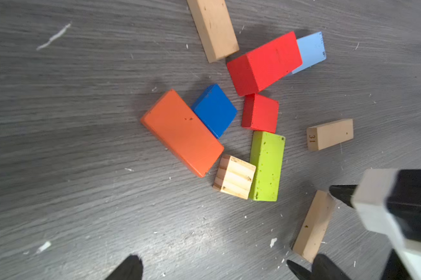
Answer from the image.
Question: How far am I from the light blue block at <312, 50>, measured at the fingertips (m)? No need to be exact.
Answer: ~0.22 meters

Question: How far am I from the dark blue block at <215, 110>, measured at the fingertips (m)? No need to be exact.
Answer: ~0.11 meters

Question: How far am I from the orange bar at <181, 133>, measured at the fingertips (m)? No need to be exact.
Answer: ~0.09 meters

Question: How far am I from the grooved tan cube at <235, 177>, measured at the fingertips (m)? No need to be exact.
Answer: ~0.09 meters

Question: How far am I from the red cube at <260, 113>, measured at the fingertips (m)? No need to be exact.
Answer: ~0.13 meters

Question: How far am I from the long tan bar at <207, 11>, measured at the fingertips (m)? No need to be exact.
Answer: ~0.16 meters

